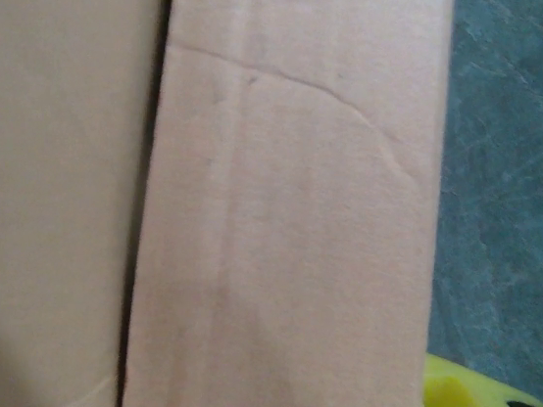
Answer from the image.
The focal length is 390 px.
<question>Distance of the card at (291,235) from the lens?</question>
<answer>50 mm</answer>
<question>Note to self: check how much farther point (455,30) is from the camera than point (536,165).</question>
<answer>101 mm</answer>
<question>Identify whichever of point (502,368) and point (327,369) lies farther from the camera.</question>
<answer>point (502,368)</answer>
